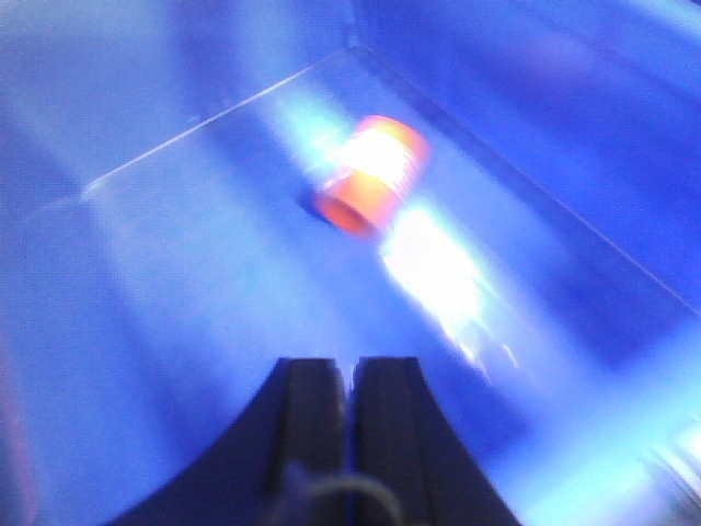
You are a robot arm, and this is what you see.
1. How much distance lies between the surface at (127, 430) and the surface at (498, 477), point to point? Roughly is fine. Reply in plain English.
The distance separating the surface at (127, 430) and the surface at (498, 477) is roughly 24 cm.
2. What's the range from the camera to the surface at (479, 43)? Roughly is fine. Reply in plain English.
Measured from the camera, the surface at (479, 43) is 39 cm away.
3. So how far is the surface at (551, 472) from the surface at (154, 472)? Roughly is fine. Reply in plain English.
A straight line from the surface at (551, 472) to the surface at (154, 472) would be 23 cm long.
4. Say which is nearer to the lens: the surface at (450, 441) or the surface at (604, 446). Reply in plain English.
Comparing the surface at (450, 441) and the surface at (604, 446), the smaller distance from the camera belongs to the surface at (450, 441).
